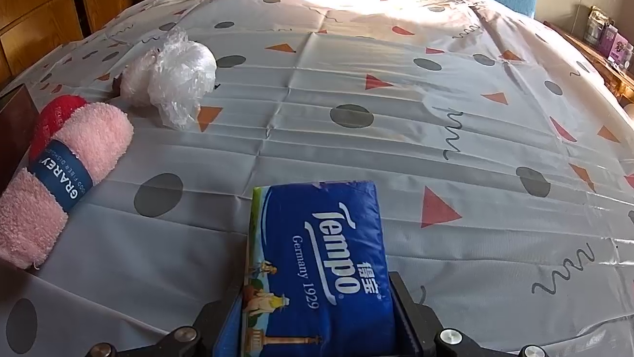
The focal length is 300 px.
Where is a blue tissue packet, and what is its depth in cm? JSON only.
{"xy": [315, 296], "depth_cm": 9.5}
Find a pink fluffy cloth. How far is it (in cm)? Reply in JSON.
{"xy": [92, 137], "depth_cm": 13.7}
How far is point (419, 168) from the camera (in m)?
0.172
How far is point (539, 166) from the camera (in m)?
0.181
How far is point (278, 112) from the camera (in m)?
0.203
